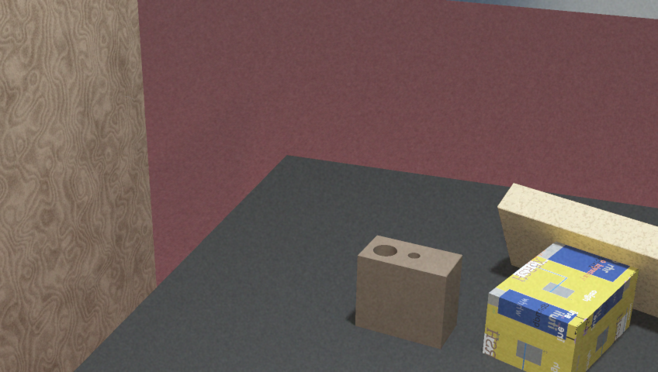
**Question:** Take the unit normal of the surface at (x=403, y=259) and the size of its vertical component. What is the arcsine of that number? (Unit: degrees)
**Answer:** 90°.

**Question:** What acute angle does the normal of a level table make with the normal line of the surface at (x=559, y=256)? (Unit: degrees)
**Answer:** 0°.

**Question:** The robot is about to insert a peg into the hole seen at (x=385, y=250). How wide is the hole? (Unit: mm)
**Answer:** 18 mm.

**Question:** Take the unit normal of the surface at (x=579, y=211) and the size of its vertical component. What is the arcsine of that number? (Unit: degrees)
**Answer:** 62°.

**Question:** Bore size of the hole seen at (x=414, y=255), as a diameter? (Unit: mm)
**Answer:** 9 mm.

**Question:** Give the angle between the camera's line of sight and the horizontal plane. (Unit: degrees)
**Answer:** 24°.

